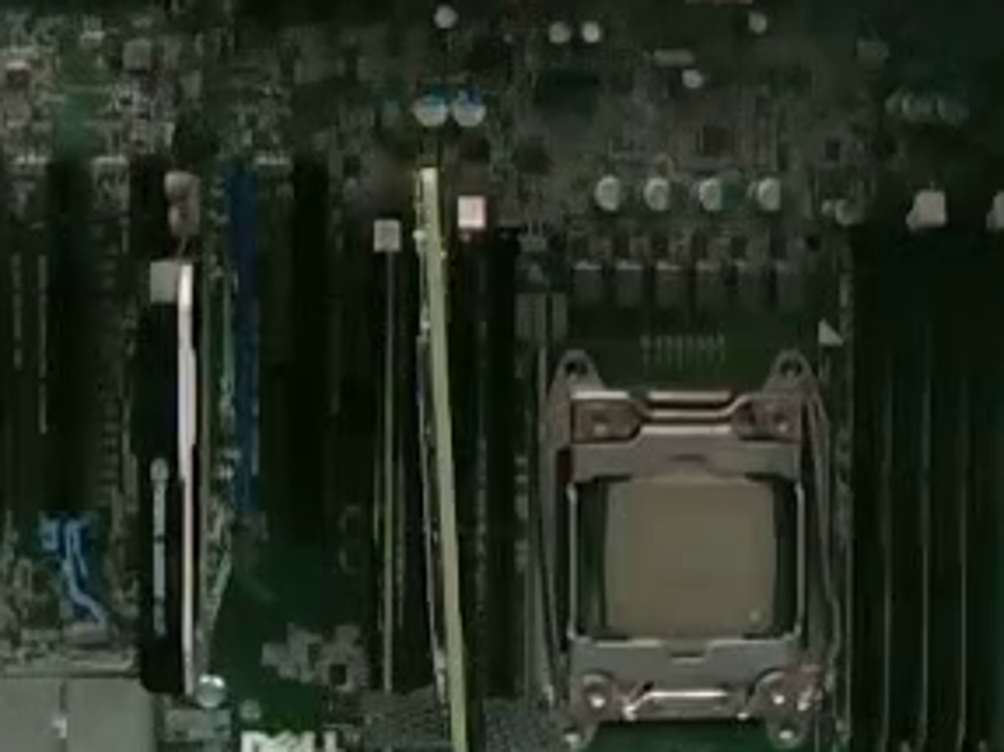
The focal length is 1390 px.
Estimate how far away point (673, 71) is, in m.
0.356
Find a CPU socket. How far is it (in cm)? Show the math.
Position in the image: (680, 508)
Edge pixels: (685, 393), (685, 718)
Apparent size = 718 - 393 = 325 px
Real size ≈ 8.3 cm
Distance = focal length · real size / apparent size = 1390 · 8.3 / 325 = 35.5 cm
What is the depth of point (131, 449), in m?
0.351
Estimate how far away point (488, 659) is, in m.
0.351
